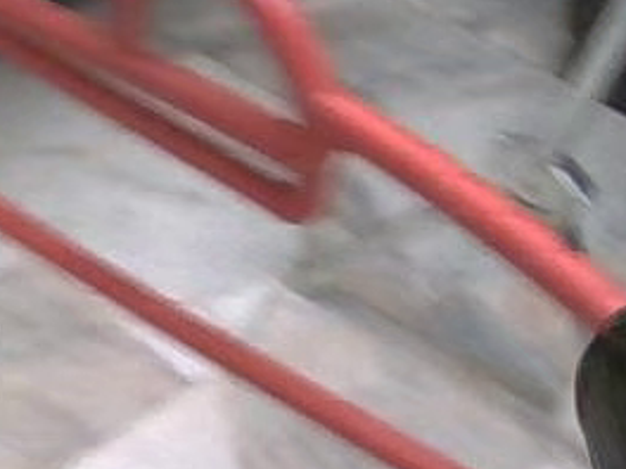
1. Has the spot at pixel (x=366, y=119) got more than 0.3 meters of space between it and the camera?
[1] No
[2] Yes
1
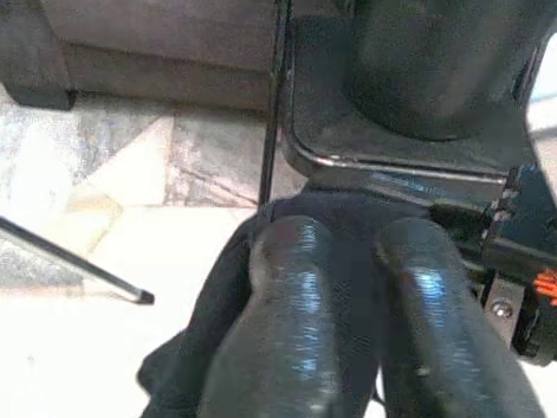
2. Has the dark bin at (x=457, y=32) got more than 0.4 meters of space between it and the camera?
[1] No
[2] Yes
2
